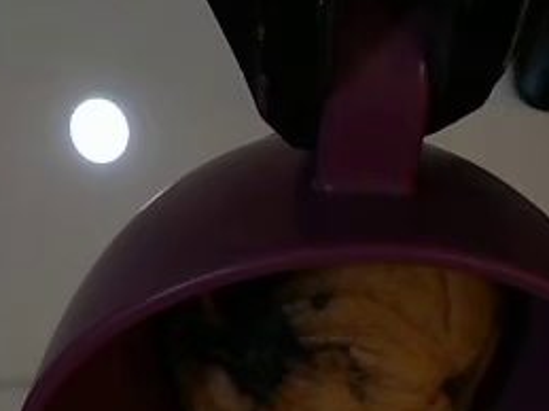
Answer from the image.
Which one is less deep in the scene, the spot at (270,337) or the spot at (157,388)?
the spot at (270,337)
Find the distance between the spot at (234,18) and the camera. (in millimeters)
80 millimetres
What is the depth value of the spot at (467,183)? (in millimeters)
111 millimetres
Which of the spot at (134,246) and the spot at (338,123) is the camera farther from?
the spot at (134,246)
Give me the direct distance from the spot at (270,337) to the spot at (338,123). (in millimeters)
51 millimetres
